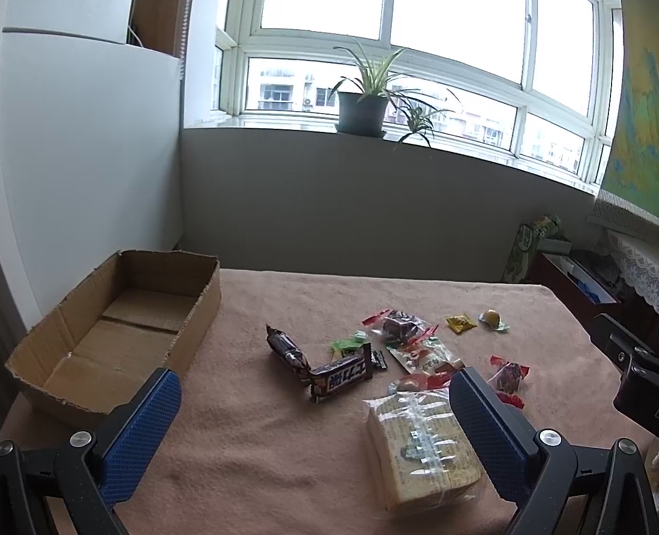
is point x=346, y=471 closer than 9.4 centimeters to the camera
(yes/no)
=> No.
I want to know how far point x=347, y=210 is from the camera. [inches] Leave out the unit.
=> 36.2
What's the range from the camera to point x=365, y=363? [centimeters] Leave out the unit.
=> 32.5
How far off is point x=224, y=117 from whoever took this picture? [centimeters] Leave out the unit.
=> 127.3
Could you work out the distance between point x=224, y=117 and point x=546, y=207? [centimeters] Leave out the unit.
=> 137.1
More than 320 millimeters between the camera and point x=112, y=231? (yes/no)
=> Yes.
